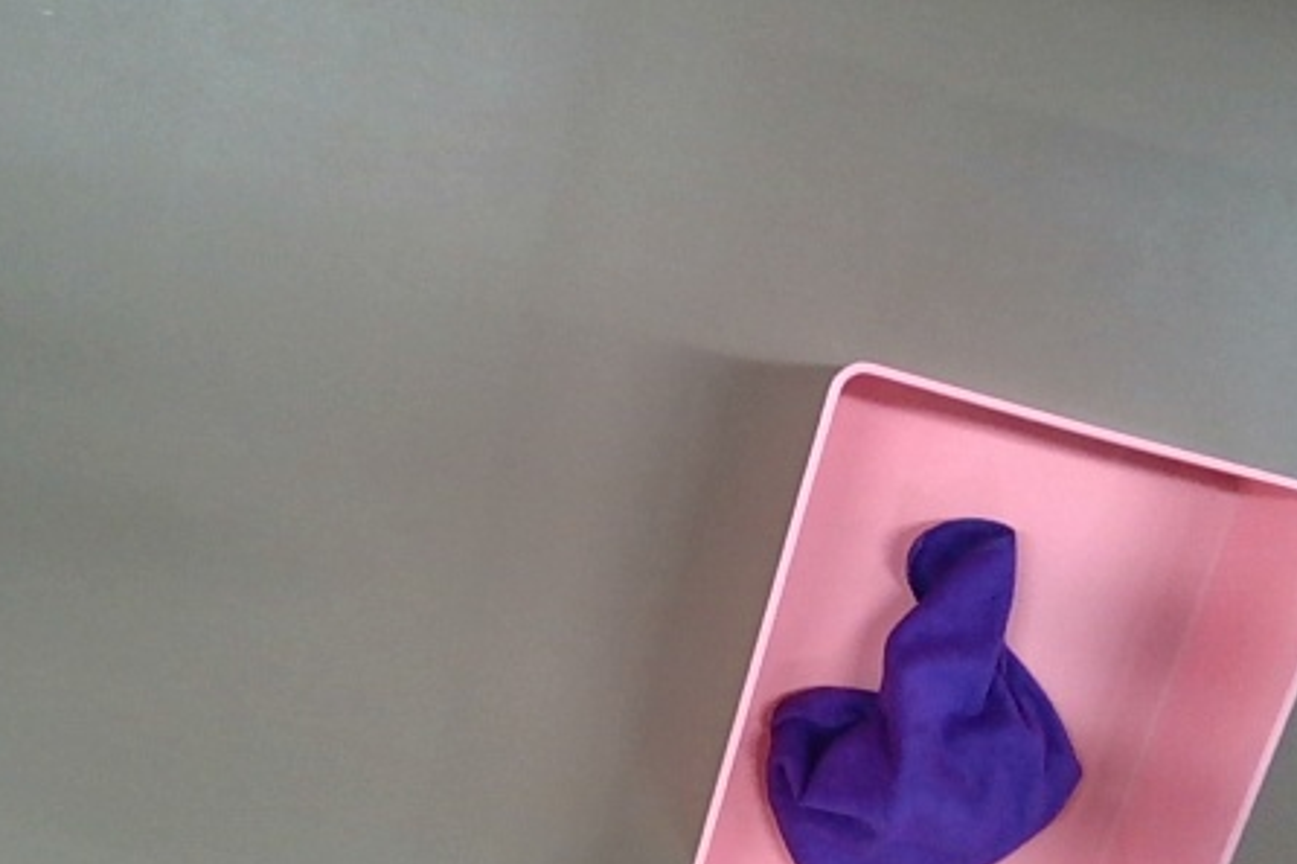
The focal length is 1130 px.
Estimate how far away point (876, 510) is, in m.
0.597
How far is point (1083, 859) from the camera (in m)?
0.636
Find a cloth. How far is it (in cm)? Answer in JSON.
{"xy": [911, 781], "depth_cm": 57.8}
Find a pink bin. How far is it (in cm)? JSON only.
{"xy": [1185, 574], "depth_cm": 59.9}
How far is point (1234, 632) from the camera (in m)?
0.559
